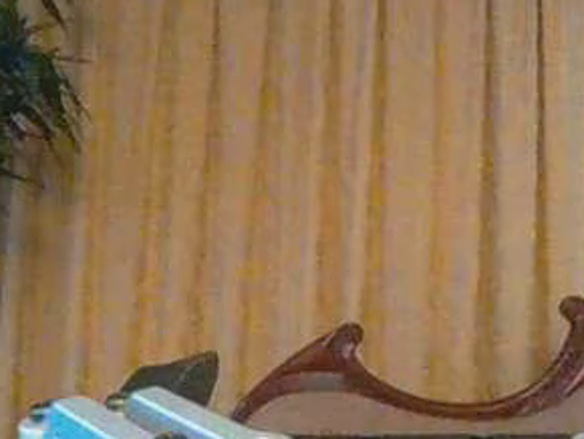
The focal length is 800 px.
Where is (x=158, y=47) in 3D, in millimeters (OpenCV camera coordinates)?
(-420, -549, 2544)

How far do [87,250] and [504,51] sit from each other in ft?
4.75

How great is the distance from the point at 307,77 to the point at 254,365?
35.95 inches

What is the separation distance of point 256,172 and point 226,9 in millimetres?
533

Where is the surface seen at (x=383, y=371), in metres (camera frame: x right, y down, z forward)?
(0.282, 0.460, 2.416)

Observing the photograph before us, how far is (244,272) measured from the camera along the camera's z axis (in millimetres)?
2506

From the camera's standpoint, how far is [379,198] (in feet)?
8.10

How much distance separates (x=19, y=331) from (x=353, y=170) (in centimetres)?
113.5

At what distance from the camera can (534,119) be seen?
95.20 inches

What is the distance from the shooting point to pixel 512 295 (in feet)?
7.86

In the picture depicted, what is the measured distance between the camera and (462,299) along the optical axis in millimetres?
2439

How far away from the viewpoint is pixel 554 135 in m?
2.40

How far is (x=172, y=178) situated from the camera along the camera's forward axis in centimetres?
252.6

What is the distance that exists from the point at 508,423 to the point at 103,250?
133.8 centimetres

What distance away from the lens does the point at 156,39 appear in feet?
8.35

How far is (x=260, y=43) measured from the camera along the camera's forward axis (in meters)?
2.52

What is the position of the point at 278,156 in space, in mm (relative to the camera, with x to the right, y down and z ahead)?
(-36, -201, 2499)

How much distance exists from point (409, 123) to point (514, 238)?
0.48m
